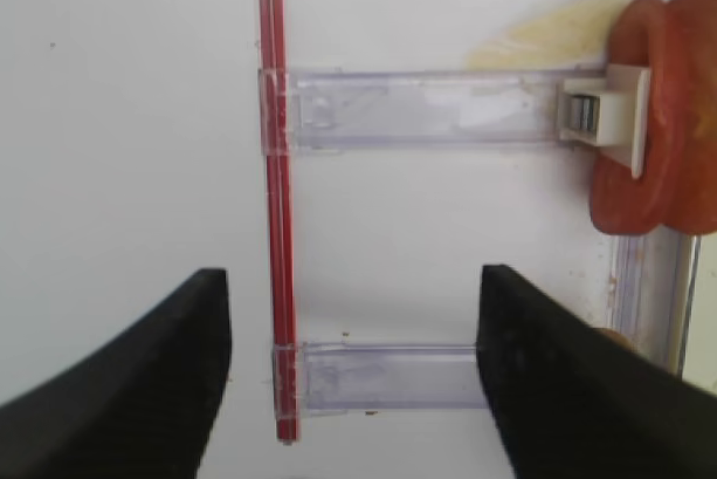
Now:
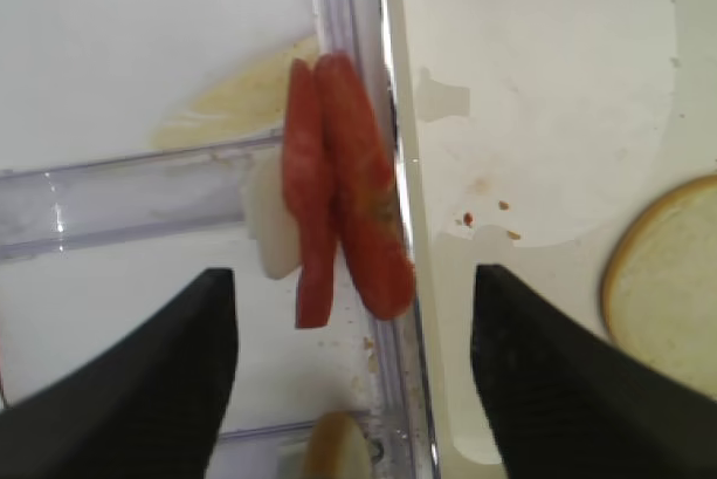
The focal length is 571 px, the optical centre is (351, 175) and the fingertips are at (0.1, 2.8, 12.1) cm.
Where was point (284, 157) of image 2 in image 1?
[653, 76]
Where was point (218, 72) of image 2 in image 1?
[542, 5]
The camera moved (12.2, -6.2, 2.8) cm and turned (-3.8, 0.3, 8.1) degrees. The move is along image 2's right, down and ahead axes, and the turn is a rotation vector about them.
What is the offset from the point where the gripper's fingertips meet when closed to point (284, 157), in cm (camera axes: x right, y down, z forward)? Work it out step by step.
In image 1: (653, 76)
Lens distortion: small
Without the rotation = (653, 76) rotated by (3.8, -0.3, -8.1) degrees = (634, -5)
Disparity in x = 634 - 284 = 350 px
Pixels from centre = 634 - 351 = 283 px
Depth = (focal length · move right - pixels from centre · move ahead) / disparity = (571 · 12.2 - 283 · 2.8) / 350 = (6966.2 - 792.4) / 350 = 6173.8 / 350 = 17.6 cm
Right of the camera = (x - centre x) · depth / focal length = (284 - 351) · 17.6 / 571 = -2.1 cm
Down from the camera = (y - centre y) · depth / focal length = (157 - 175) · 17.6 / 571 = -0.6 cm
From the fingertips = (right, down, depth) - fingertips = (-2.1, -0.6, 17.6) - (0.1, 2.8, 12.1) = (-2.2, -3.4, 5.5) cm
Is that point where the fingertips would close? no
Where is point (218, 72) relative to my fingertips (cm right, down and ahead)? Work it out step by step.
In image 1: (542, 5)
Lens distortion: small
Without the rotation = (542, 5) rotated by (3.8, -0.3, -8.1) degrees = (514, -63)
Disparity in x = 514 - 218 = 296 px
Pixels from centre = 514 - 351 = 163 px
Depth = (focal length · move right - pixels from centre · move ahead) / disparity = (571 · 12.2 - 163 · 2.8) / 296 = (6966.2 - 456.4) / 296 = 6509.8 / 296 = 22.0 cm
Right of the camera = (x - centre x) · depth / focal length = (218 - 351) · 22.0 / 571 = -5.1 cm
Down from the camera = (y - centre y) · depth / focal length = (72 - 175) · 22.0 / 571 = -4.0 cm
From the fingertips = (right, down, depth) - fingertips = (-5.1, -4.0, 22.0) - (0.1, 2.8, 12.1) = (-5.2, -6.8, 9.9) cm
Is that point where the fingertips would close? no
